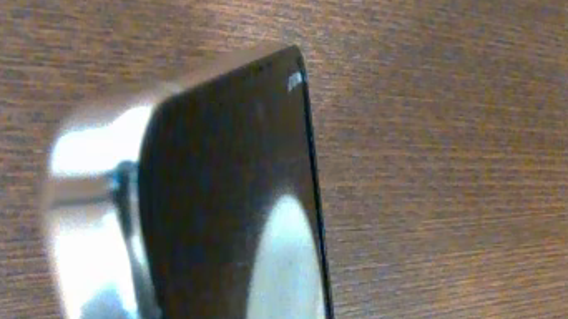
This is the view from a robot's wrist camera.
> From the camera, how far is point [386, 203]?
I'd estimate 0.135 m.
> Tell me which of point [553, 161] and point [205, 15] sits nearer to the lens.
The nearer one is point [205, 15].
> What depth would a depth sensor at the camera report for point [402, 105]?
It's about 0.134 m away.
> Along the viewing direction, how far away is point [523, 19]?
The camera is 0.143 m from point [523, 19].
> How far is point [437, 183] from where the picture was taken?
Its depth is about 0.139 m.
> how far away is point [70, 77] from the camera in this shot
It's about 0.112 m away.
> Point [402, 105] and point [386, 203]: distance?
Around 0.025 m.
